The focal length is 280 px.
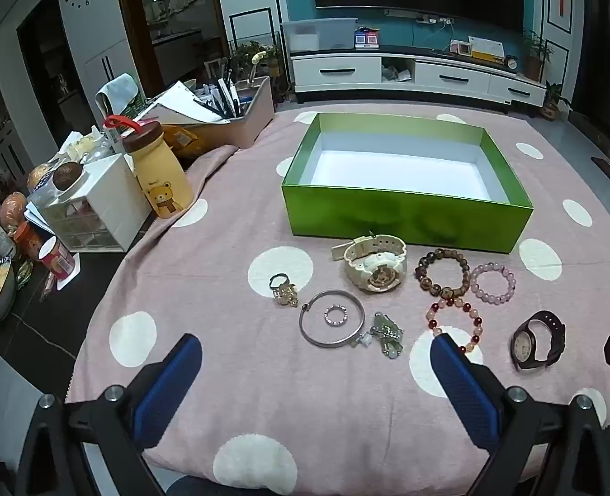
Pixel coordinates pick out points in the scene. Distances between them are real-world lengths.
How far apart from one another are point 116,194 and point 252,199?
0.21 metres

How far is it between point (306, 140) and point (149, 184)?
0.763 feet

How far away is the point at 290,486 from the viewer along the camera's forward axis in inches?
6.20

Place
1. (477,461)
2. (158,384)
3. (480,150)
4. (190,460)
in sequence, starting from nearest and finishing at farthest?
1. (158,384)
2. (477,461)
3. (190,460)
4. (480,150)

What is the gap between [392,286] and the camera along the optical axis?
261mm

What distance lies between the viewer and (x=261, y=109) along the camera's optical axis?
53.0 cm

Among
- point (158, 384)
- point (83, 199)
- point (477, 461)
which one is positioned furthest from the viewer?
point (83, 199)

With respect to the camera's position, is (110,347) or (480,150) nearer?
(110,347)

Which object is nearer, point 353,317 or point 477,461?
point 477,461

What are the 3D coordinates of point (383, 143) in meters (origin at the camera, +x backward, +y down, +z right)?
(-0.421, -0.172, 0.127)

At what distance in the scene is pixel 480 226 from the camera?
0.26m

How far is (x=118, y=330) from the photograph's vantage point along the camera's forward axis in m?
0.27

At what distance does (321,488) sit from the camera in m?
0.15

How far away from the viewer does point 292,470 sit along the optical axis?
0.549 ft

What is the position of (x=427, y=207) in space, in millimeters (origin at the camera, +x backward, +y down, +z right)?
(-258, -41, 123)

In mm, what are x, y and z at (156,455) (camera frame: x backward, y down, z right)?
(-175, 188, -139)

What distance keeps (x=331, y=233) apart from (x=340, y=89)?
176.9 cm

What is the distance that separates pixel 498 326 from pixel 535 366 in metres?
0.06

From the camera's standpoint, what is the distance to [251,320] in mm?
266

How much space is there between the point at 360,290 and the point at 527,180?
1.260 ft

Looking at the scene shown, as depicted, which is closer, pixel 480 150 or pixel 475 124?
pixel 480 150

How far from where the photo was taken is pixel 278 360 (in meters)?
0.23

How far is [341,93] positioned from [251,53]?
71.6 centimetres
